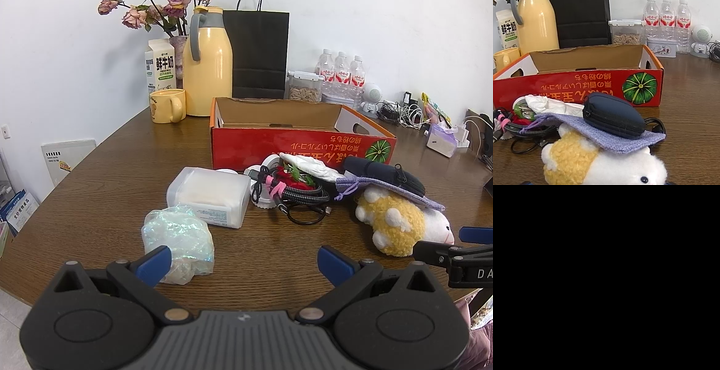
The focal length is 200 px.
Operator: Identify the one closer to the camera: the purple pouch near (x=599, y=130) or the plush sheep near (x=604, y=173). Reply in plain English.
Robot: From the camera's viewpoint, the closer of the purple pouch near (x=599, y=130) and the plush sheep near (x=604, y=173) is the plush sheep.
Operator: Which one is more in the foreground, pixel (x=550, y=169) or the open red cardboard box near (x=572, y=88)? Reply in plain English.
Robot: Between pixel (x=550, y=169) and the open red cardboard box near (x=572, y=88), the one that comes first in depth is pixel (x=550, y=169).
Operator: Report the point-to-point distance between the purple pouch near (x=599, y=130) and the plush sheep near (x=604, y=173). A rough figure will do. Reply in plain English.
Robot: distance from the purple pouch near (x=599, y=130) to the plush sheep near (x=604, y=173) is roughly 5 cm
